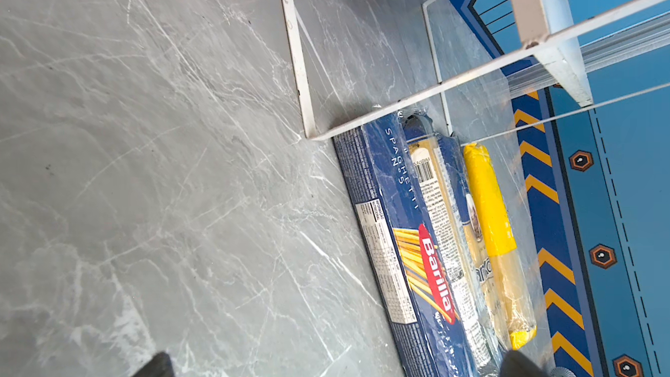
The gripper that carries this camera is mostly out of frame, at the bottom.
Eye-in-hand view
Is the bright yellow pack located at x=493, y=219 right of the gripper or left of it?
Right
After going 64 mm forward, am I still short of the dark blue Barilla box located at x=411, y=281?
Yes
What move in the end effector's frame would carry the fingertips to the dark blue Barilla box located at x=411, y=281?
Right 61 mm, then down 100 mm, then forward 144 mm
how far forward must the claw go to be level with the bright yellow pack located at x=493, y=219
About 329 mm
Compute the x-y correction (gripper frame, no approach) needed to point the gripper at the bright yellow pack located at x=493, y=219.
Right 220 mm, then down 165 mm
